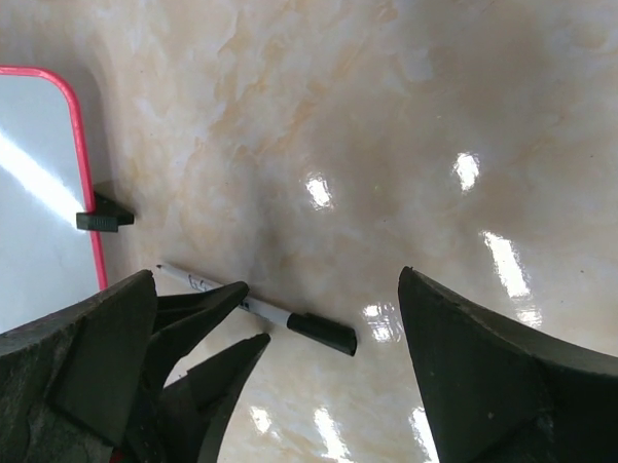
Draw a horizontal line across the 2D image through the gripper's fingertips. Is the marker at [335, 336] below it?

Yes.

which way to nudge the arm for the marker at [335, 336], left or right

Right.

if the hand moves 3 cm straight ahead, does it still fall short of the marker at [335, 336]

No.

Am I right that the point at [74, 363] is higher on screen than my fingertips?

No.

